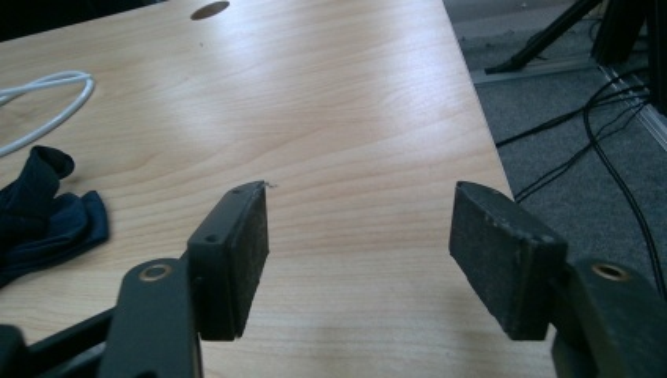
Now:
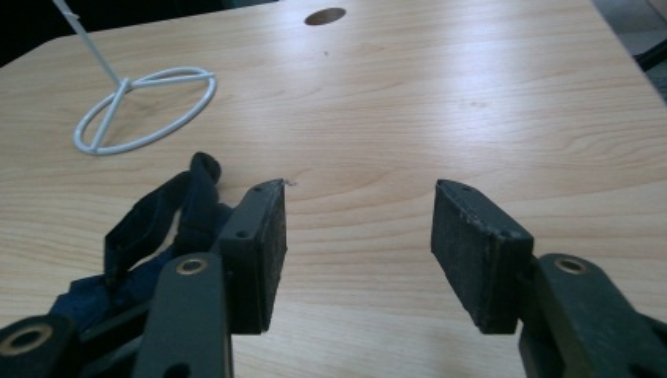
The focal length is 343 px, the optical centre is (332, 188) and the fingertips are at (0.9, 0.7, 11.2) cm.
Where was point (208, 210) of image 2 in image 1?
[45, 199]
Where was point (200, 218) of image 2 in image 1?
[31, 206]
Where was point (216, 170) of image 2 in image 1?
[66, 164]
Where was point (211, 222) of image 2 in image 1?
[48, 211]
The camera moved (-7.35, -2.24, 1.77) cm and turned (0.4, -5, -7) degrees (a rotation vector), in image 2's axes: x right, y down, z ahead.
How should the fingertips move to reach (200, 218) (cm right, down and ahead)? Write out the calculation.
In image 1: (31, 206)
Lens distortion: small
Corrected for the turn = (31, 206) rotated by (-0.4, 5, 7) degrees = (80, 175)
Shift in x = 80 - 200 = -120 px
Pixels from centre = 80 - 332 = -252 px
Depth = (focal length * move right - pixels from centre * move ahead) / shift = (343 * (-7.35) - (-252) * 1.77) / (-120) = (-2521.05 - (-446.04)) / (-120) = -2075.01 / (-120) = 17.3 cm
Right of the camera = (x - centre x) * depth / focal length = (200 - 332) * 17.3 / 343 = -6.7 cm
Down from the camera = (y - centre y) * depth / focal length = (218 - 188) * 17.3 / 343 = 1.5 cm
From the fingertips = (right, down, depth) - fingertips = (-6.7, 1.5, 17.3) - (0.9, 0.7, 11.2) = (-7.6, 0.8, 6.1) cm
Between the fingers? no
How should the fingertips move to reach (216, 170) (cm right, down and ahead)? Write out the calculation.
In image 1: (66, 164)
Lens distortion: small
Corrected for the turn = (66, 164) rotated by (-0.4, 5, 7) degrees = (115, 139)
Shift in x = 115 - 216 = -101 px
Pixels from centre = 115 - 332 = -217 px
Depth = (focal length * move right - pixels from centre * move ahead) / shift = (343 * (-7.35) - (-217) * 1.77) / (-101) = (-2521.05 - (-384.09)) / (-101) = -2136.96 / (-101) = 21.2 cm
Right of the camera = (x - centre x) * depth / focal length = (216 - 332) * 21.2 / 343 = -7.2 cm
Down from the camera = (y - centre y) * depth / focal length = (170 - 188) * 21.2 / 343 = -1.1 cm
From the fingertips = (right, down, depth) - fingertips = (-7.2, -1.1, 21.2) - (0.9, 0.7, 11.2) = (-8.1, -1.8, 10.0) cm
Between the fingers? no
